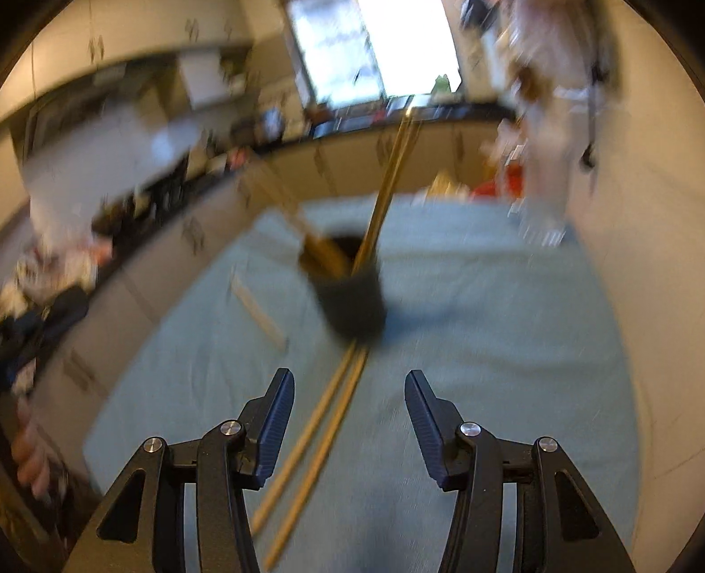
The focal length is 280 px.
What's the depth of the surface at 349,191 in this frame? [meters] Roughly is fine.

Close to 1.57 m.

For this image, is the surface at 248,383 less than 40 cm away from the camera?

yes

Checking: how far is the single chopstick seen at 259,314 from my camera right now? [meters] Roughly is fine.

About 0.38 m.

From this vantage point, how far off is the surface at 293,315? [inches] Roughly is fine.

I'd estimate 14 in.

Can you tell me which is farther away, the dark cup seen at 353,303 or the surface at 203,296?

I'd go with the surface at 203,296.

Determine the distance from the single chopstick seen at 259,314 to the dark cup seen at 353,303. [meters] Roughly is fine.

It's about 0.18 m.

